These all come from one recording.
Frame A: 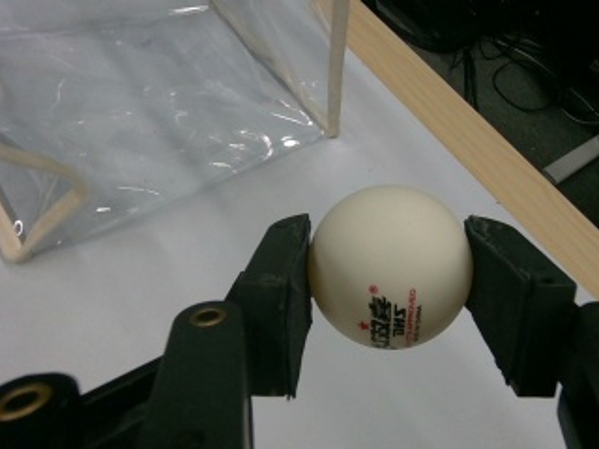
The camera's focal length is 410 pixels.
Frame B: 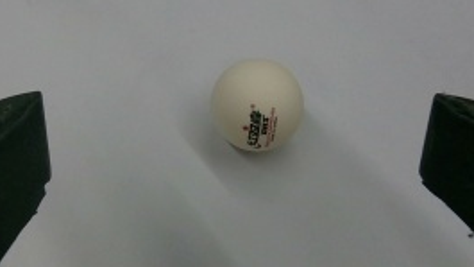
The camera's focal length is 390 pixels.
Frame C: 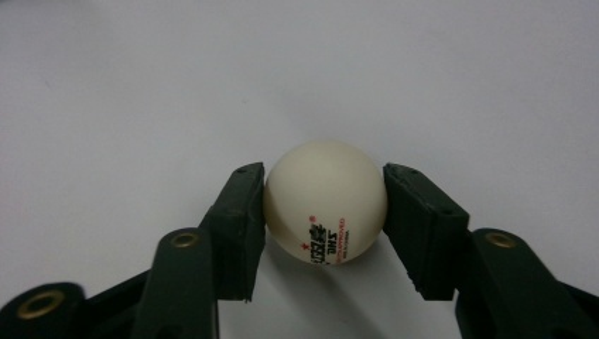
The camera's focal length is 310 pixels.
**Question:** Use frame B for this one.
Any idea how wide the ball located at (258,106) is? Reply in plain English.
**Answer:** Approximately 0.037 m.

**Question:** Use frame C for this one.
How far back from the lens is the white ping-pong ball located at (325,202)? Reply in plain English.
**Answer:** It's about 0.078 m away.

